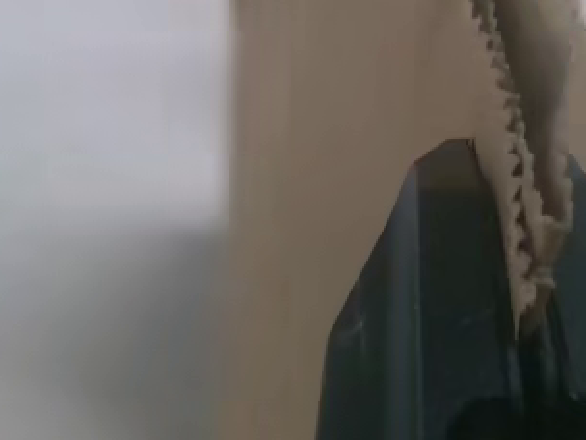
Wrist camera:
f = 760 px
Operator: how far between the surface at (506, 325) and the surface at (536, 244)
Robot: 0.3 in
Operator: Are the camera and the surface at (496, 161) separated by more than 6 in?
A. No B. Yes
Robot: A.
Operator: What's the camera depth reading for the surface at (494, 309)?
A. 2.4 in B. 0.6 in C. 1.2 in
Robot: A.
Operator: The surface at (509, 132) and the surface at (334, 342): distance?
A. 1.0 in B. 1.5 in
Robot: A.
